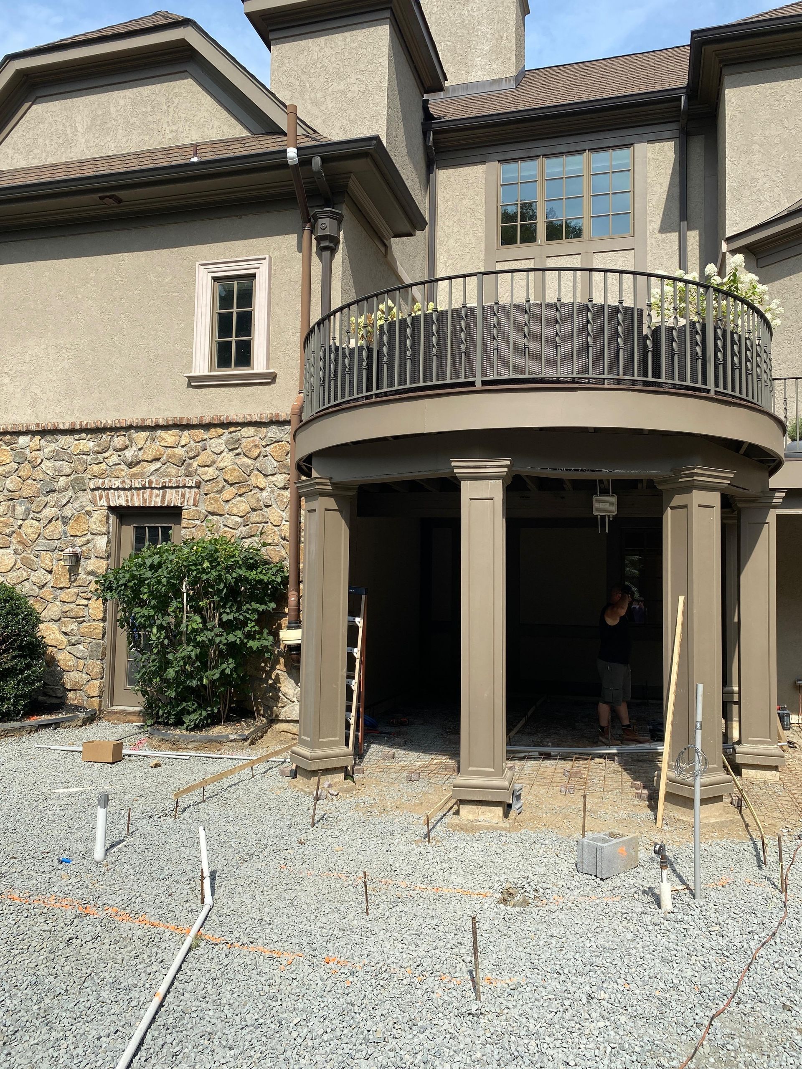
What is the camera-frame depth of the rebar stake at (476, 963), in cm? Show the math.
Opposite edges: (473, 915), (478, 1001)
Actual span across the view: about 38.3 cm
Span in the image = sqrt((478 - 473)^2 + (1001 - 915)^2) = 86 px
Focal length: about 760 px
Distance from the camera = focal length * actual span / span in the image = 760 * 38.3 / 86 = 338.5 cm
